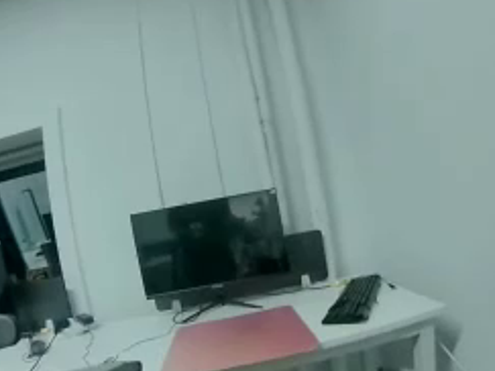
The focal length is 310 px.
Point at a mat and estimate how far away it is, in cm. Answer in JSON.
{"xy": [241, 343], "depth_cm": 91.8}
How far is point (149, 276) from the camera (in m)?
1.269
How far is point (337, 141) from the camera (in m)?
1.550
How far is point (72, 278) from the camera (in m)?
1.421
